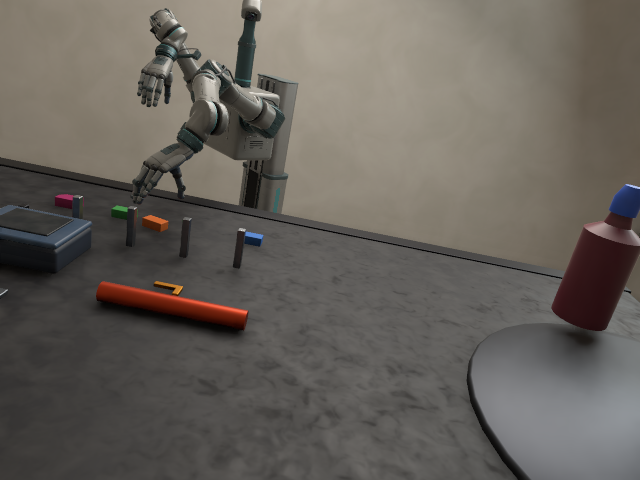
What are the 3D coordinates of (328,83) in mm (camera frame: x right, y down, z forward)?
(59, -1091, 3541)

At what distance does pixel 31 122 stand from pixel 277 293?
3.584 m

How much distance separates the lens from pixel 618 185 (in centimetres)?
363.9

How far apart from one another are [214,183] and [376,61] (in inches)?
58.20

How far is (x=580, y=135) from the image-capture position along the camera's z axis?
11.607ft

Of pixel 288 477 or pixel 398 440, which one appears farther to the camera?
pixel 398 440

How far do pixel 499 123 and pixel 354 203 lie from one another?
1.166 meters

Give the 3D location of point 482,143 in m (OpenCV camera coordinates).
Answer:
(1.154, -0.685, 3.606)

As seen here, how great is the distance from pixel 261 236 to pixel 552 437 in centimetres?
77.0

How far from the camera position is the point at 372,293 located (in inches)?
44.29

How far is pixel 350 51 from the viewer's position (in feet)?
11.341

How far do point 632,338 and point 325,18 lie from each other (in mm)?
2893

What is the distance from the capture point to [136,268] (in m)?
1.030

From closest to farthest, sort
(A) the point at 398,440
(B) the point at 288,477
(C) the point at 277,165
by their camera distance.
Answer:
(B) the point at 288,477 → (A) the point at 398,440 → (C) the point at 277,165

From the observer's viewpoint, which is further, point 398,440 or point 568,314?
point 568,314

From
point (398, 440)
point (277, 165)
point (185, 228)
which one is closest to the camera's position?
point (398, 440)

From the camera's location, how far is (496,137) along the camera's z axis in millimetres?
3585

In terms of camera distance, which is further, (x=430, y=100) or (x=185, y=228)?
(x=430, y=100)

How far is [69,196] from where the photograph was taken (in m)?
1.258

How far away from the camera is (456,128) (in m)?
3.583

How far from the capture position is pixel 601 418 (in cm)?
77.5

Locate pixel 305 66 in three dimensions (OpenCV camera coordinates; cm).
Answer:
(-10.0, -120.0, 351.3)

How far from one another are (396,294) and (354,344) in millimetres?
259
